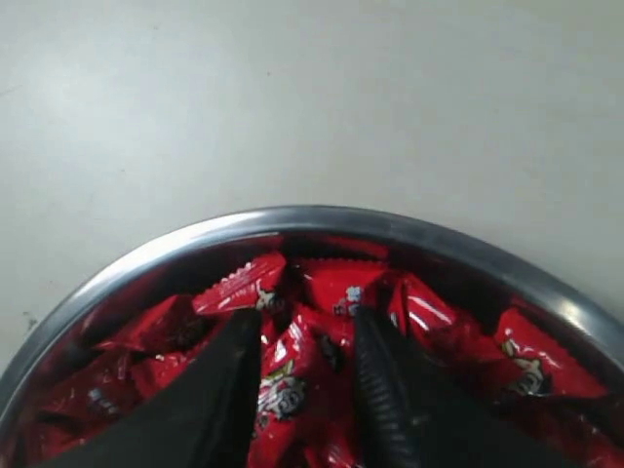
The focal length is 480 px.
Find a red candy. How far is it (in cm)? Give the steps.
Pixel: (553, 372)
Opposite edges: (517, 394), (560, 347)
Apparent size = √((560 − 517)² + (394 − 347)²) = 64 px
Physical size ≈ 1.8 cm
Distance from the camera = focal length × physical size / apparent size = 480 × 1.8 / 64 = 13.5 cm
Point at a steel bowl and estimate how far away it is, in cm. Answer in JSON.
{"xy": [480, 277], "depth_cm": 12.4}
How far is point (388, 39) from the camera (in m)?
0.17
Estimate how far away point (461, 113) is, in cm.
16.3
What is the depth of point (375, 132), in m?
0.17
